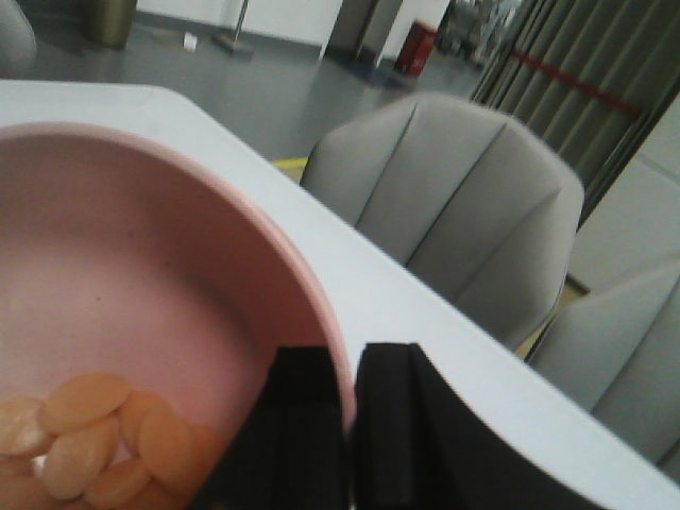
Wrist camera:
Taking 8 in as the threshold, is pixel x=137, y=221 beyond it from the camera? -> No
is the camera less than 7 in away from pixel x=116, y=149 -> Yes
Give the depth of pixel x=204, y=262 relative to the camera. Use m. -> 0.153 m
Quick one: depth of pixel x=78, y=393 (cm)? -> 16.5 cm
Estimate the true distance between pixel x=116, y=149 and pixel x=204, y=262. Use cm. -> 4.3 cm
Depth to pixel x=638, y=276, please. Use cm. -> 78.5 cm
